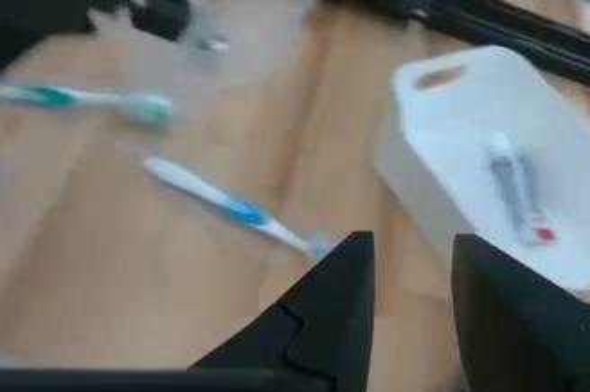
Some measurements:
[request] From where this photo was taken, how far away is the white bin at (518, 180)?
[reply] Around 47.8 centimeters
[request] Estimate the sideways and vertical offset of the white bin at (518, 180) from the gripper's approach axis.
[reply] Right 11.1 centimeters, down 13.3 centimeters
